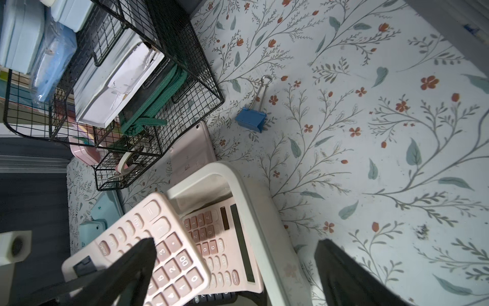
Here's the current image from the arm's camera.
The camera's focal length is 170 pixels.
Q: I need to line up with the calculator near (213,225). How far sideways, in centimeters? Reply in plain English.
A: Something like 4 cm left.
